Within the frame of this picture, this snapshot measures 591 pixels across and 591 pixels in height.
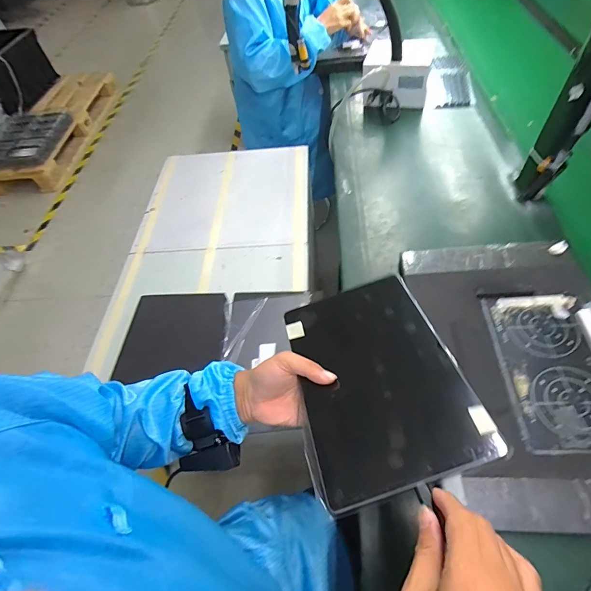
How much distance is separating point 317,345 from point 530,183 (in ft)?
1.662

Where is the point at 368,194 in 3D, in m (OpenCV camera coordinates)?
(0.150, -0.207, 0.711)

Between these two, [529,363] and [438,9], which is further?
[438,9]

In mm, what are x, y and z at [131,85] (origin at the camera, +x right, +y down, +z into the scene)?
(-1008, -1302, 2195)

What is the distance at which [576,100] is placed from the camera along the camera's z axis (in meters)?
0.495

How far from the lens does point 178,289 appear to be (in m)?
0.754

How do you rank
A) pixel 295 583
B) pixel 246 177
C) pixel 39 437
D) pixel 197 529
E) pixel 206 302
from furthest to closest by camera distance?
pixel 246 177, pixel 206 302, pixel 295 583, pixel 197 529, pixel 39 437

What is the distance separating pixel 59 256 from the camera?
4.858 ft

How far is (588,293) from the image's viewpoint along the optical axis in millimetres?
489

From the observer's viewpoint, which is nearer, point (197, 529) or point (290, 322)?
point (197, 529)

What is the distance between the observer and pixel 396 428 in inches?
13.62

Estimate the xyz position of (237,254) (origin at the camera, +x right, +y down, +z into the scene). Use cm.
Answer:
(-13.2, -9.5, 81.7)

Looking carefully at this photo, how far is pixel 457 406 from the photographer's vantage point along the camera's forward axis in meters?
0.343

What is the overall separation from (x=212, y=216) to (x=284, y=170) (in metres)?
0.237

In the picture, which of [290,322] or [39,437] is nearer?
[39,437]

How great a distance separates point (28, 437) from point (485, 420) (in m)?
0.365

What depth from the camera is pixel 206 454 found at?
0.436 metres

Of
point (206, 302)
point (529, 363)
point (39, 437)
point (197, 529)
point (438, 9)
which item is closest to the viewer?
point (39, 437)

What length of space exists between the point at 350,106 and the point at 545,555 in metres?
0.902

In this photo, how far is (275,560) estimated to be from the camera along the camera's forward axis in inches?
20.05

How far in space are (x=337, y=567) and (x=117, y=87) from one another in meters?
2.520

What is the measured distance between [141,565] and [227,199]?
825mm

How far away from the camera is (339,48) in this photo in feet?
3.303
